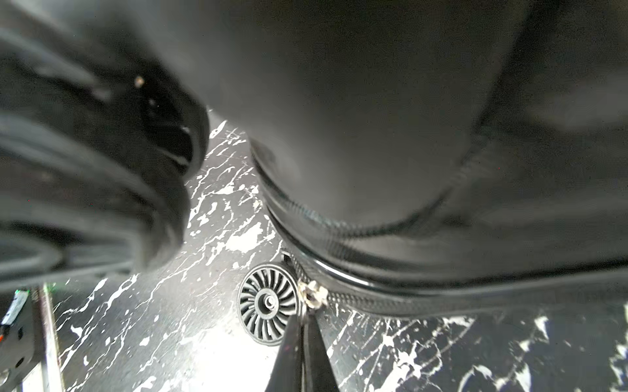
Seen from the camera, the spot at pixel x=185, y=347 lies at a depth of 20.0 centimetres.
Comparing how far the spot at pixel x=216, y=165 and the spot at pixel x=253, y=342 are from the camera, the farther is the spot at pixel x=216, y=165.
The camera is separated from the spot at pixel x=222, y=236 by 24.2 centimetres.
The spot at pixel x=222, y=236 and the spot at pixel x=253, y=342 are 10.5 centimetres apart.
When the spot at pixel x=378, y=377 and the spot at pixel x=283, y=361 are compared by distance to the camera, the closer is the spot at pixel x=283, y=361.
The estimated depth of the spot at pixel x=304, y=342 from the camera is 7.5 centimetres.
